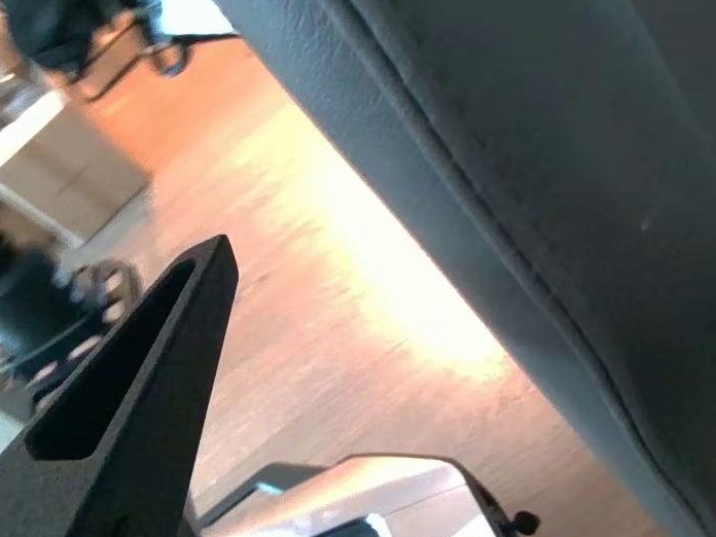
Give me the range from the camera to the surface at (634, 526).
Around 72.7 cm.

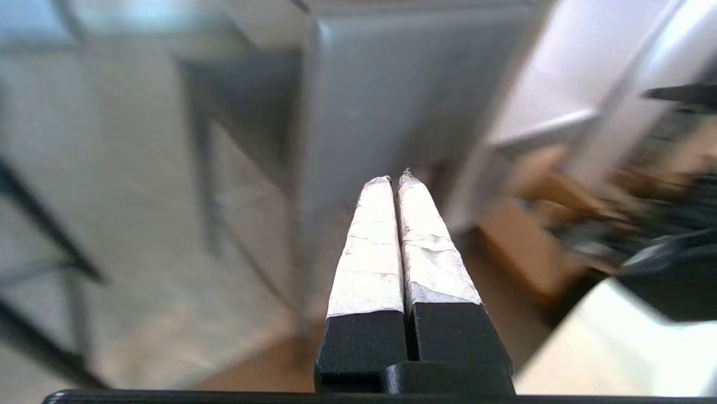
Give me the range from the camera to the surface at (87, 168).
Around 121.4 cm.

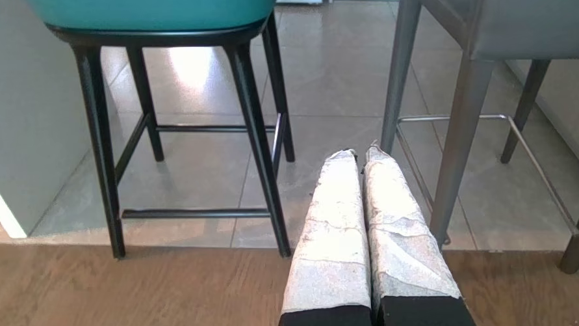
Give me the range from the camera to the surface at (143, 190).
Around 120.7 cm.

